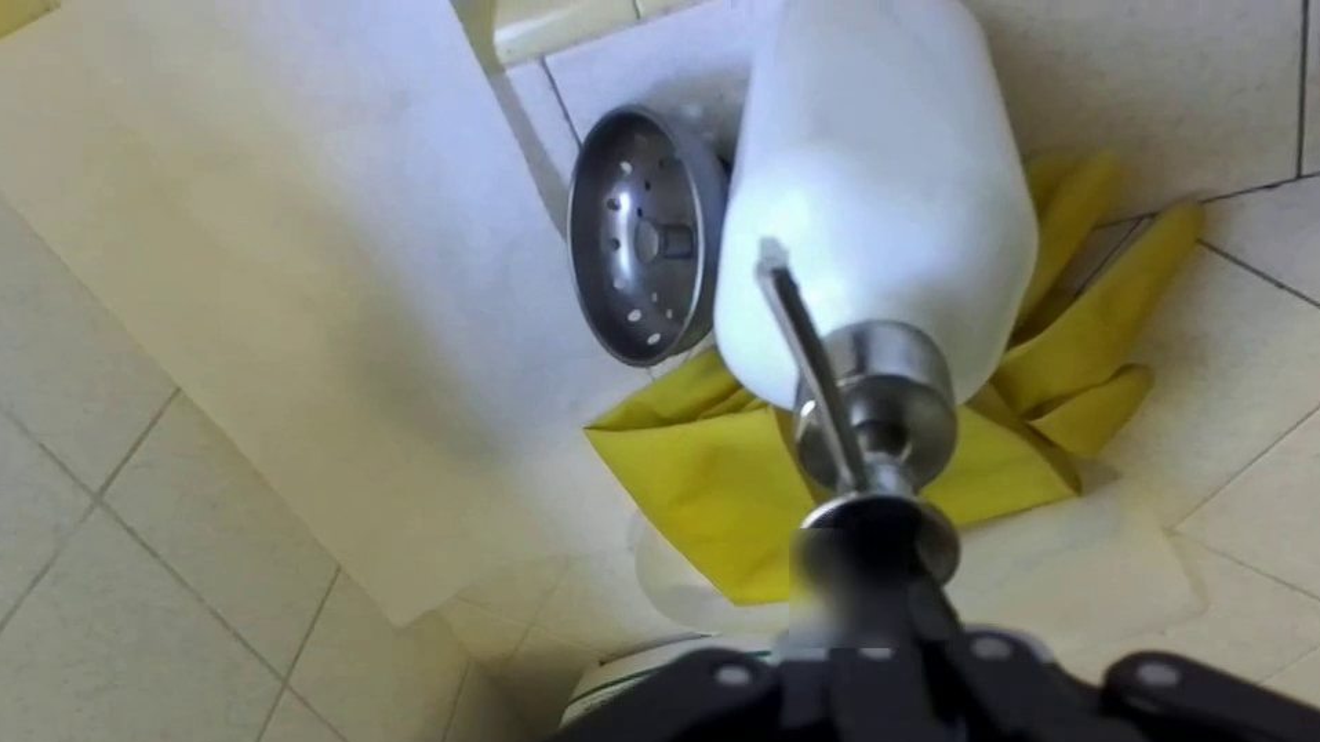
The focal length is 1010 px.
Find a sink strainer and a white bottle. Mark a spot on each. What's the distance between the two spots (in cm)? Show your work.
Sink strainer: at (651, 177), depth ≈ 33.7 cm
White bottle: at (877, 163), depth ≈ 21.7 cm
Offset across the image ≈ 6.3 cm
Depth offset = 33.7 − 21.7 = 12.0 cm
Straight-line distance = √(offset across the image² + depth offset²) = √(6.3² + 12.0²) = 13.6 cm
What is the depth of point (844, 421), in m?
0.180
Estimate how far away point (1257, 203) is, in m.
0.329
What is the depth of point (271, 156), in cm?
34.6
